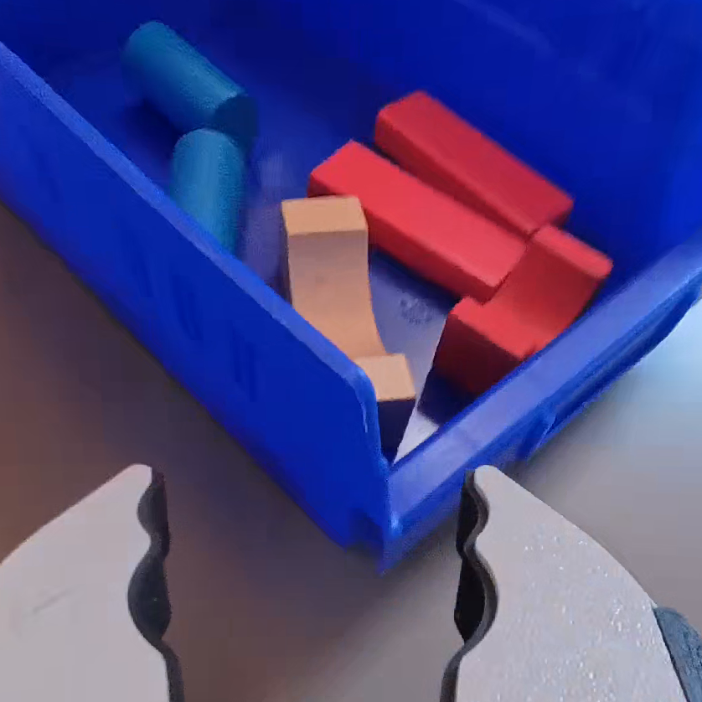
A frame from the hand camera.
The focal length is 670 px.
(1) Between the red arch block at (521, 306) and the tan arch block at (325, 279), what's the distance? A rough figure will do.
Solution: around 7 cm
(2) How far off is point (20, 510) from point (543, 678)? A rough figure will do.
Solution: around 19 cm
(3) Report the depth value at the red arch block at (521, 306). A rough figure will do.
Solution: around 25 cm
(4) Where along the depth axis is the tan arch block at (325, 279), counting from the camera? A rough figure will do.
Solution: around 25 cm
